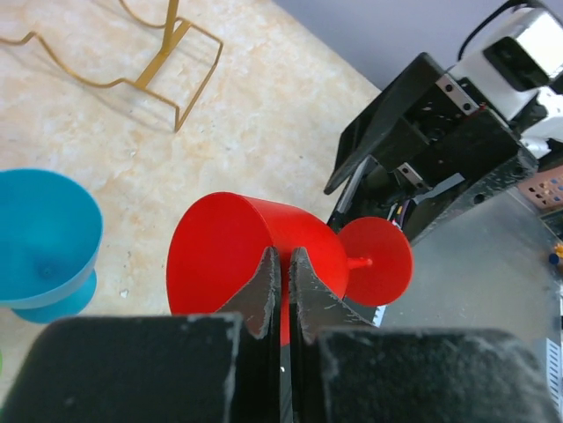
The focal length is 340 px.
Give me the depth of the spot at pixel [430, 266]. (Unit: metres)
0.567 m from the camera.
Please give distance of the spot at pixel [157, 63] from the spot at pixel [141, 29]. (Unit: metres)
I get 0.118 m.
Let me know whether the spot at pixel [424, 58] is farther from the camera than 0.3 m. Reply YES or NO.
NO.
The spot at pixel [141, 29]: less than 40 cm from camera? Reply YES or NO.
NO.
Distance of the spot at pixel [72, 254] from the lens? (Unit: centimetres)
It's about 27.3 cm away.
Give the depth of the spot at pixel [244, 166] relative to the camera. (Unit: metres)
0.487 m from the camera.
